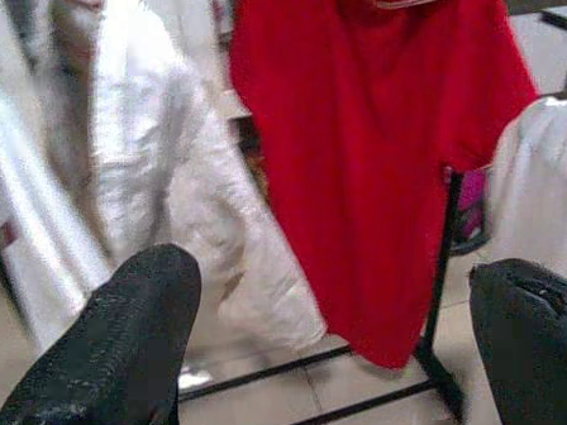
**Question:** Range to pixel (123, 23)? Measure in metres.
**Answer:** 0.464

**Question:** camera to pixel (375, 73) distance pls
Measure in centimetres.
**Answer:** 61.2

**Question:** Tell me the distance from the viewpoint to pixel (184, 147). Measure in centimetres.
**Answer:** 50.0

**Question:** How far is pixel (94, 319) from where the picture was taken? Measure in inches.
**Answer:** 2.8

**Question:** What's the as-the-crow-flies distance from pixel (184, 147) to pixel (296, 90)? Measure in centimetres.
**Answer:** 21.8

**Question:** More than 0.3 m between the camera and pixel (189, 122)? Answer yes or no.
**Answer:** Yes.

